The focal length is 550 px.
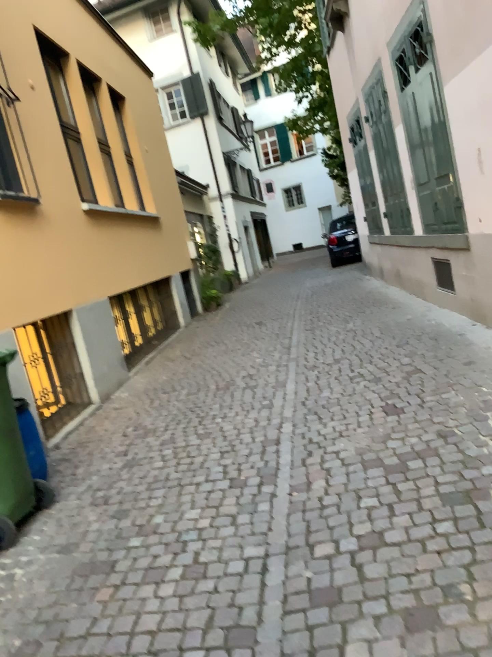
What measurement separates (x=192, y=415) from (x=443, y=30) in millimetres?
3603

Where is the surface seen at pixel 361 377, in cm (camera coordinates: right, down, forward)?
(97, 47, 457)

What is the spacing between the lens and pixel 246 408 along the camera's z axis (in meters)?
4.49

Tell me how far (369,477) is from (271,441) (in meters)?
0.96

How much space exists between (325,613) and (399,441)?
4.58 ft

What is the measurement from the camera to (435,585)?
6.35 ft

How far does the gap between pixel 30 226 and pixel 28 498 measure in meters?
2.56

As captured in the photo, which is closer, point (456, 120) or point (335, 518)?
point (335, 518)

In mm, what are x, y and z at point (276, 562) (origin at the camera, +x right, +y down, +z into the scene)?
(135, 1016, 2312)

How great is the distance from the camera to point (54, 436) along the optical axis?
4773mm

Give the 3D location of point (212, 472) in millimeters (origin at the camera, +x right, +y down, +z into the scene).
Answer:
(-197, 923, 3352)

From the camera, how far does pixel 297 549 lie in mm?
2371

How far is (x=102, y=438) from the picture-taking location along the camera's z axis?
4.42 m

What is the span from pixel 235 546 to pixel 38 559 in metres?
1.02

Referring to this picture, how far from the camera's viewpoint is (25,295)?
15.1ft

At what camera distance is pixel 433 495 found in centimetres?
250

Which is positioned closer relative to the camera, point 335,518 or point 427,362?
point 335,518

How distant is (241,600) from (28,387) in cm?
252

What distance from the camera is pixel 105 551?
8.77 feet

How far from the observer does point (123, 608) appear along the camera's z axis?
221 centimetres
